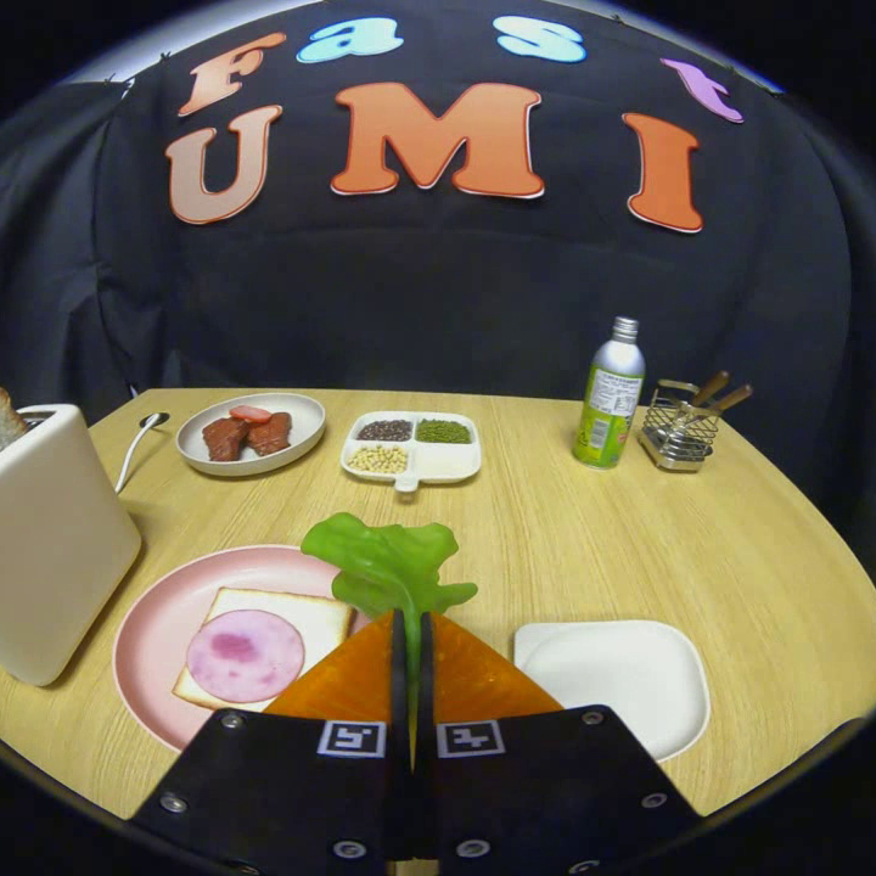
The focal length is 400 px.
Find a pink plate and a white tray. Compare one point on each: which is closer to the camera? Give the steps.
Pink plate: at (265, 567), depth ≈ 29.3 cm
White tray: at (444, 464), depth ≈ 46.7 cm
Depths: 29.3 < 46.7
Closer: pink plate
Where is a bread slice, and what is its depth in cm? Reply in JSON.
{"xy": [320, 616], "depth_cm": 25.0}
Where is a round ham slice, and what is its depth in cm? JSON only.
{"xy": [243, 649], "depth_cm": 20.7}
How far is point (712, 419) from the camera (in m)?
0.426
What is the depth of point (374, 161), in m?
0.523
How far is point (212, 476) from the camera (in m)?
0.442
